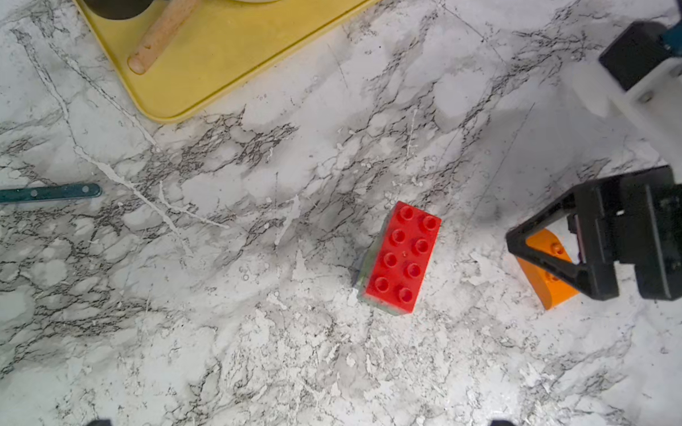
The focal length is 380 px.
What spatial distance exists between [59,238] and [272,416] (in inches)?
9.22

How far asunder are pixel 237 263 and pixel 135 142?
0.148 metres

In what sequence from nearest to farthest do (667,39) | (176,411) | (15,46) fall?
(667,39)
(176,411)
(15,46)

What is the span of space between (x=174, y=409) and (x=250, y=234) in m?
0.146

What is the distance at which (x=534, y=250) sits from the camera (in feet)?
0.913

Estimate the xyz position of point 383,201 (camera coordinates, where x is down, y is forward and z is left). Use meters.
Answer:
(-0.009, 0.359, -0.036)

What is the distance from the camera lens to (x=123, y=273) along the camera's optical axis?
30.9 cm

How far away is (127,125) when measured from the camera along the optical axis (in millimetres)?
345

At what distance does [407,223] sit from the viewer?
0.843ft

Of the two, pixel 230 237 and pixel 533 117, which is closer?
pixel 230 237

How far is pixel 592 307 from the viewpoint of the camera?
0.359 m

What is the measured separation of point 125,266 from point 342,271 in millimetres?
190

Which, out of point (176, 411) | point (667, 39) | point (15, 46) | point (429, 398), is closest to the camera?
point (667, 39)

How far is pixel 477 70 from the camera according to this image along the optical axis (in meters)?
0.410

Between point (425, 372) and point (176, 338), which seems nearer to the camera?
point (176, 338)

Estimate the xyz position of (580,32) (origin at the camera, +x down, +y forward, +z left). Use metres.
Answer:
(-0.175, 0.439, -0.245)

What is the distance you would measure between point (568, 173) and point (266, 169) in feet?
0.930

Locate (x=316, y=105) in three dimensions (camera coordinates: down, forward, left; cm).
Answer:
(-9.7, 37.6, 2.6)

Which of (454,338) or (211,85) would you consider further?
(211,85)

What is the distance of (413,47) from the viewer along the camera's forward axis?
1.339ft

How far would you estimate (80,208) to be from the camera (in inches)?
12.52

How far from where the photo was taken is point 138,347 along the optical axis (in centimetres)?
29.5

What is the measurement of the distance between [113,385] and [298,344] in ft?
0.504
